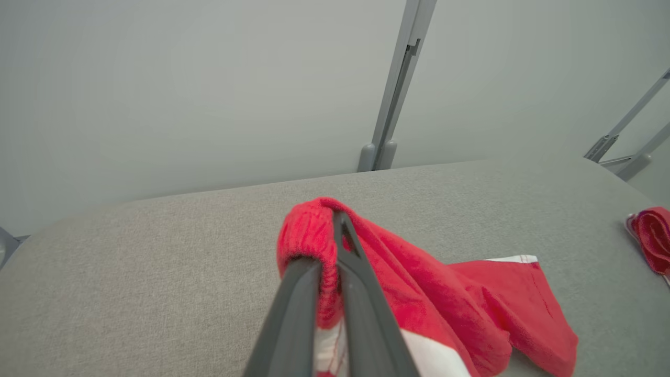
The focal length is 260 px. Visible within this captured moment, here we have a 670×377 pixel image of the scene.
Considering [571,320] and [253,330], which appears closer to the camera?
[253,330]

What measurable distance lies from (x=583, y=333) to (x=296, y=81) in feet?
1.93

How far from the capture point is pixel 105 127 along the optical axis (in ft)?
1.60

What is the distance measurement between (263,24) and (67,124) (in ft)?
1.36

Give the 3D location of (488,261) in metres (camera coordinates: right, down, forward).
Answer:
(0.184, 0.074, 0.305)

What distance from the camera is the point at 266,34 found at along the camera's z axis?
1.496 ft

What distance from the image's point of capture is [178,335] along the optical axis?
233 mm

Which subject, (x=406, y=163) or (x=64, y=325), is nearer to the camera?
(x=64, y=325)

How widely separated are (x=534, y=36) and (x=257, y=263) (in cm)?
80.7

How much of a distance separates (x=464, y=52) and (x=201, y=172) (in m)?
0.69

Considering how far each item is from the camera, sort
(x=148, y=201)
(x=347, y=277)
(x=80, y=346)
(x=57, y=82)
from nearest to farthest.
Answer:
(x=347, y=277)
(x=80, y=346)
(x=148, y=201)
(x=57, y=82)

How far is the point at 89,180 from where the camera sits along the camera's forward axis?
1.813 ft

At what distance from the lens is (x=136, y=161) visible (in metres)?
0.56

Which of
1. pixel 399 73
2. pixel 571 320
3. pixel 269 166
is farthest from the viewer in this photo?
pixel 269 166

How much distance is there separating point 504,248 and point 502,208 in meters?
0.08

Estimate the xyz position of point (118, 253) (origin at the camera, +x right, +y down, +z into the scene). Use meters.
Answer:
(-0.252, 0.063, 0.292)

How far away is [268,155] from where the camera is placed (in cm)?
64.3

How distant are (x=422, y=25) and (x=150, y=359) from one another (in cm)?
68.8

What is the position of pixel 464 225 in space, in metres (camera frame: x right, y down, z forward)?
(0.180, 0.036, 0.356)

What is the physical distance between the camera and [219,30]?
1.413 feet

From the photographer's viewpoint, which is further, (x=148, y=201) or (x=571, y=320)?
(x=148, y=201)

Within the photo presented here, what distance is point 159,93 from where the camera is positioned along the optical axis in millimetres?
473

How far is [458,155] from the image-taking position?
858mm
